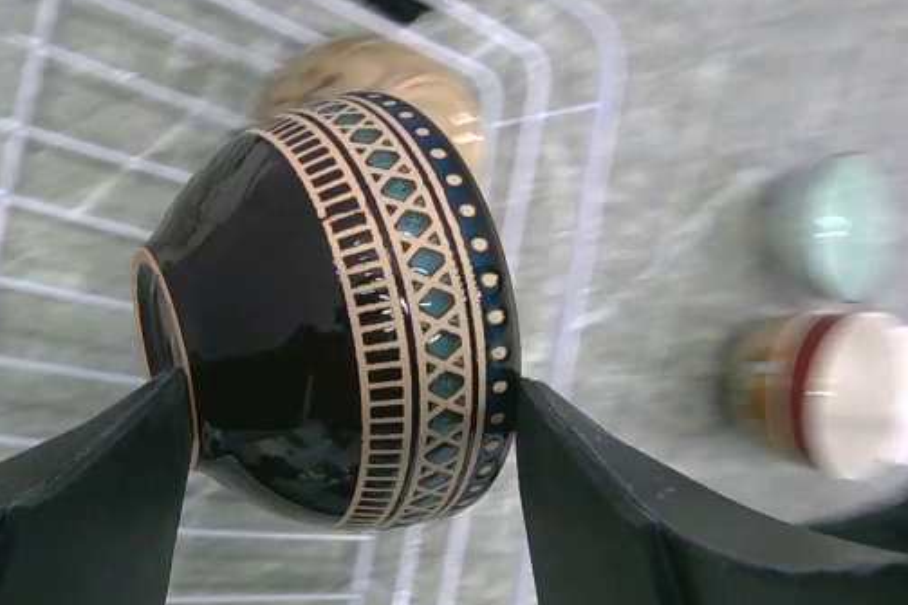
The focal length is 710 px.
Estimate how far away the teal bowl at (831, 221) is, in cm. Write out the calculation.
Physical size ≈ 10.2 cm
Edges: (824, 160), (830, 297)
Apparent size = sqrt((830 - 824)^2 + (297 - 160)^2) = 137 px
Distance = focal length * physical size / apparent size = 710 * 10.2 / 137 = 52.9 cm
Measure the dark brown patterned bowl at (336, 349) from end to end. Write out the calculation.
Physical size ≈ 9.3 cm
Edges: (277, 116), (380, 527)
Apparent size = sqrt((380 - 277)^2 + (527 - 116)^2) = 424 px
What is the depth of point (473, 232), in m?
0.143
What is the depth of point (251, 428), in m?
0.124
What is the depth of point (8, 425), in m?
0.290
